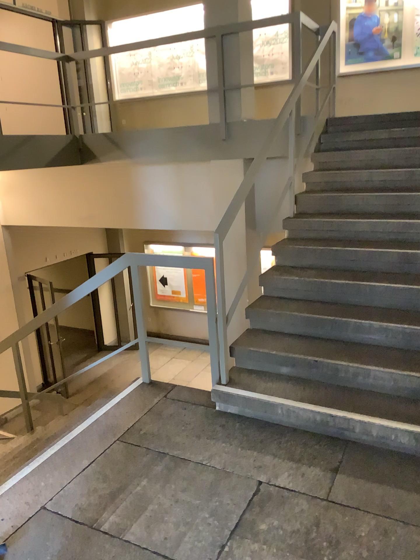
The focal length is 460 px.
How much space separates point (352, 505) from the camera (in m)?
2.05

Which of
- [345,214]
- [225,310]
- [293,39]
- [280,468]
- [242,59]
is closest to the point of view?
[280,468]

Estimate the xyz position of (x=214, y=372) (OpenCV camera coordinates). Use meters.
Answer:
(0.03, 0.61, 2.89)

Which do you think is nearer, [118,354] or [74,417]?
[74,417]

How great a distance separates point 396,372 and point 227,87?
3.30 m

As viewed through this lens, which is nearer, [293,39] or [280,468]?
[280,468]

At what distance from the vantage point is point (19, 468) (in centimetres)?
260

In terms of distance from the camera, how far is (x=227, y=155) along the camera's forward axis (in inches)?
183

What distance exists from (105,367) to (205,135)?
9.08 feet

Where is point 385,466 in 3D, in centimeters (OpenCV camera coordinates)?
(87, 95, 229)

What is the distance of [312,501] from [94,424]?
52.7 inches

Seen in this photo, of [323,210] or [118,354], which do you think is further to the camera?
[323,210]

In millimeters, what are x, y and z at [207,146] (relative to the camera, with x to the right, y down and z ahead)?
(-13, -1320, 4809)

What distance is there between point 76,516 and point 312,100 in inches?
161

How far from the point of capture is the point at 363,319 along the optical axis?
116 inches

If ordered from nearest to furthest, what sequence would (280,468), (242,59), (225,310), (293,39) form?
(280,468)
(225,310)
(293,39)
(242,59)

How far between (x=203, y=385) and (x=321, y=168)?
2.41 metres

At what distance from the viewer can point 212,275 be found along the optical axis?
2.71 meters

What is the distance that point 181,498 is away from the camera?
214cm

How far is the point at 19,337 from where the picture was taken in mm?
3861

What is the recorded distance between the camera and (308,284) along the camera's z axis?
326 cm

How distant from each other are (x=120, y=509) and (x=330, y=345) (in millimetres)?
1512

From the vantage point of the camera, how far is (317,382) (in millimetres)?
2736
